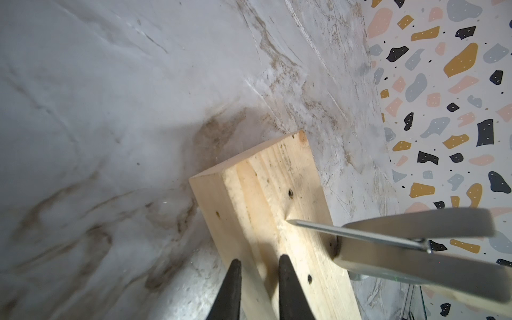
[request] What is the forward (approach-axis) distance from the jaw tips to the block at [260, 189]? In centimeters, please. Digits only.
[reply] 1.4
